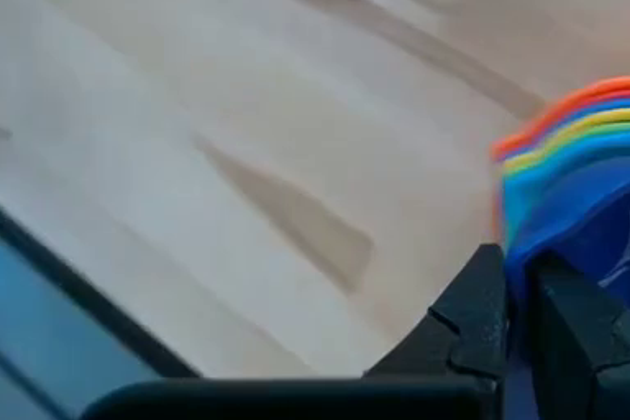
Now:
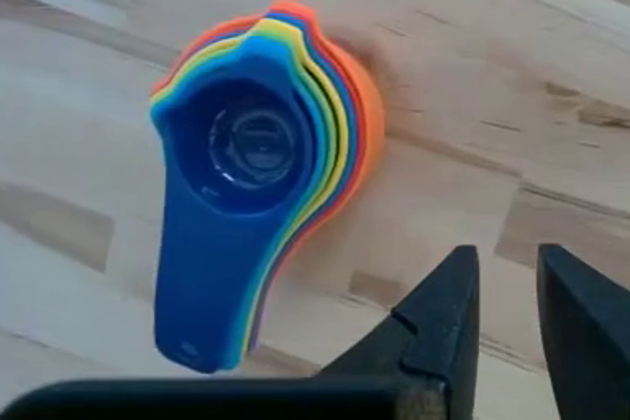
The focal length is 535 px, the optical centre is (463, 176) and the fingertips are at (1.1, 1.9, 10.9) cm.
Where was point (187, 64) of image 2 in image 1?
[568, 129]
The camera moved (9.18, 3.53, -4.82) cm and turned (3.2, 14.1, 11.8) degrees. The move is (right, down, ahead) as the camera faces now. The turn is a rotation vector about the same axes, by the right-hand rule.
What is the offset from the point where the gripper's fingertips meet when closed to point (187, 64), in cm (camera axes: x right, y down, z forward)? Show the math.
Same point in image 1: (568, 129)
Lens distortion: small
With the camera's turn undone = (568, 129) rotated by (-3.2, -14.1, -11.8) degrees = (427, 153)
Shift in x = 427 - 187 = 240 px
Pixels from centre = 427 - 463 = -36 px
Depth = (focal length * move right - pixels from centre * move ahead) / shift = (535 * 9.18 - (-36) * (-4.82)) / 240 = (4911.3 - 173.52) / 240 = 4737.78 / 240 = 19.7 cm
Right of the camera = (x - centre x) * depth / focal length = (187 - 463) * 19.7 / 535 = -10.2 cm
Down from the camera = (y - centre y) * depth / focal length = (64 - 176) * 19.7 / 535 = -4.1 cm
From the fingertips = (right, down, depth) - fingertips = (-10.2, -4.1, 19.7) - (1.1, 1.9, 10.9) = (-11.3, -6.0, 8.8) cm
Between the fingers? no
